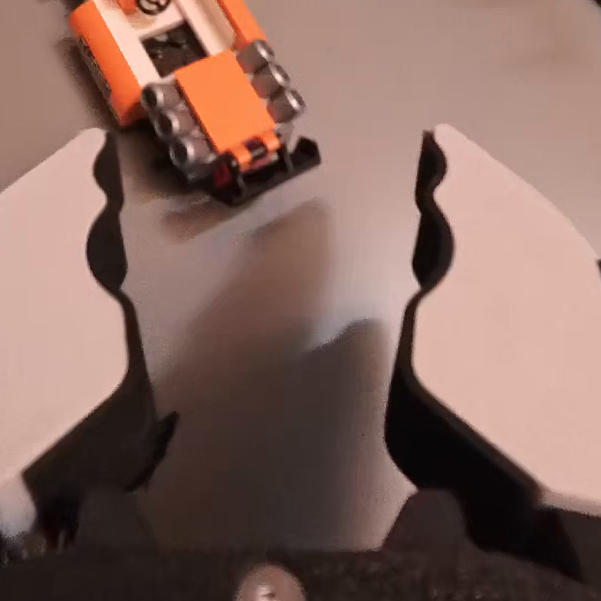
* **sensor-to-orange lego car at (172,41) distance:** 6.6 inches
* **nearest to cam (the point at (55,486)|the point at (465,13)):** the point at (55,486)
* **more distant: the point at (446,11) or the point at (111,31):** the point at (446,11)
